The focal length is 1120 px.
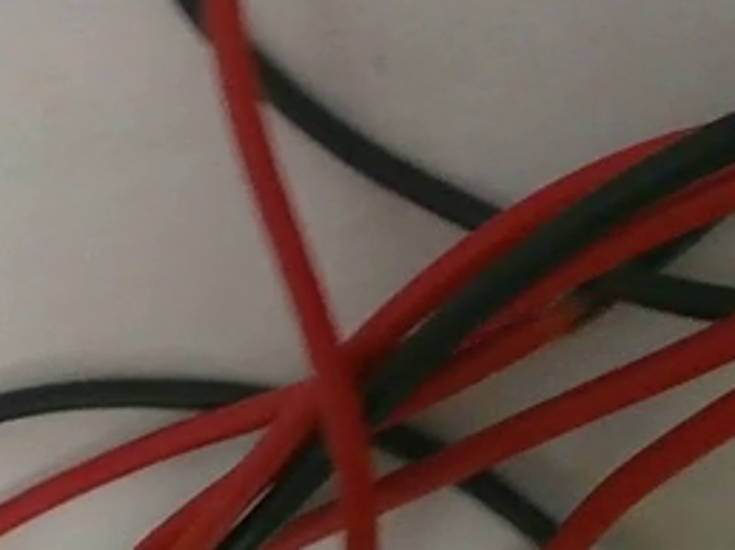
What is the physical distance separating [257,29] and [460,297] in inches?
1.28

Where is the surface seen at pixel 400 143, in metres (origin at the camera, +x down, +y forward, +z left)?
(-0.012, 0.104, -0.003)

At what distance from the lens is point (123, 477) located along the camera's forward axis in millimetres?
120

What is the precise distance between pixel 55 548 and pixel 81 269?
3.2cm

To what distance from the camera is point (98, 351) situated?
118 mm

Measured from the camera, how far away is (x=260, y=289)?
111 millimetres

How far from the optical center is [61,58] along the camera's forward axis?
112 mm

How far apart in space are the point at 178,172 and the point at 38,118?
0.054ft

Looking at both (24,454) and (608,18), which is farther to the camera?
(24,454)

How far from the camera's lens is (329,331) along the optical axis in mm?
105

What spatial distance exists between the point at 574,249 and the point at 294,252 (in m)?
0.028

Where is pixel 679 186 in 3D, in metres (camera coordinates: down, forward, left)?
(-0.007, 0.086, -0.024)

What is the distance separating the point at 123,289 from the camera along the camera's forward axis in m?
0.116

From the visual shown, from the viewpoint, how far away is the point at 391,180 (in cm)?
10.4

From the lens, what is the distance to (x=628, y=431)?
104mm

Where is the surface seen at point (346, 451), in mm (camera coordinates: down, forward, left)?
(16, 104, 2)

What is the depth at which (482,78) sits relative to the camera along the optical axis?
3.97 inches

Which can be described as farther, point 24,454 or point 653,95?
point 24,454

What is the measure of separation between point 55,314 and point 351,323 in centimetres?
3.3

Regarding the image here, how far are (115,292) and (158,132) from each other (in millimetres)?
18
